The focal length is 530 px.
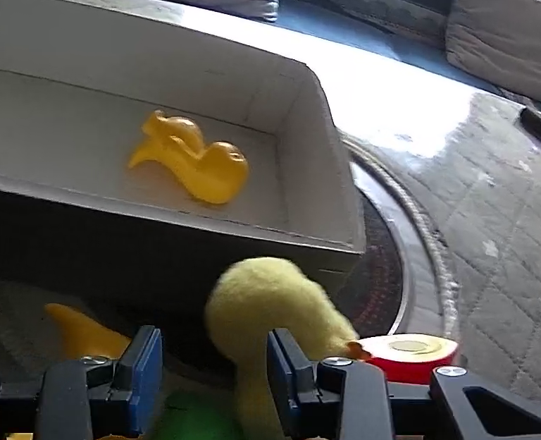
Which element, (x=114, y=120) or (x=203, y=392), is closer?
(x=203, y=392)

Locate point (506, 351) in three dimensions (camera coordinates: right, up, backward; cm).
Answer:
(16.2, -8.9, -32.5)

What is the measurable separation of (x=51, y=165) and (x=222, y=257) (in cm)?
14.2

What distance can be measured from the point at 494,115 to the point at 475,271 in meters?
0.340

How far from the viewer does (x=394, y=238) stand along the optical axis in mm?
378

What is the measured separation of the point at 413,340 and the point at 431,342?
1.1 centimetres

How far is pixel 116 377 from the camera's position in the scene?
0.107 metres

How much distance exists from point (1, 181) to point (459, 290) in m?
0.301

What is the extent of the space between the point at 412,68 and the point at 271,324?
1.767 feet

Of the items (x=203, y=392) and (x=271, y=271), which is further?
(x=203, y=392)

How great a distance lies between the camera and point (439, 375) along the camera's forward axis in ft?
0.321

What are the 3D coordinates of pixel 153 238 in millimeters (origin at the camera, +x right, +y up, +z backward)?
(-49, -8, -219)

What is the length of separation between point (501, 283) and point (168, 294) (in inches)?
10.37

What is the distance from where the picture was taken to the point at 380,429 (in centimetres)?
8.0

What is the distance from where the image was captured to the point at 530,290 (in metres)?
0.383

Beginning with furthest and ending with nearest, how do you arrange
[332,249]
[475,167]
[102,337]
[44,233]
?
[475,167] > [332,249] > [44,233] > [102,337]

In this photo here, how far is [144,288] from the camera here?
0.807 feet

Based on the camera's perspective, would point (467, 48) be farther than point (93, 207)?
Yes

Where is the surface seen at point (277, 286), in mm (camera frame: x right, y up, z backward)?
(3, -25, -200)

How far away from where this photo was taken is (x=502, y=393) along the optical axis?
0.087 m

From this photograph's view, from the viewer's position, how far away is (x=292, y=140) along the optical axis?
37.0 centimetres

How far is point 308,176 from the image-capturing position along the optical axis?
1.070 ft

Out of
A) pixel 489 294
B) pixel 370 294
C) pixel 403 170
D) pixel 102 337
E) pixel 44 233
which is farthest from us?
pixel 403 170
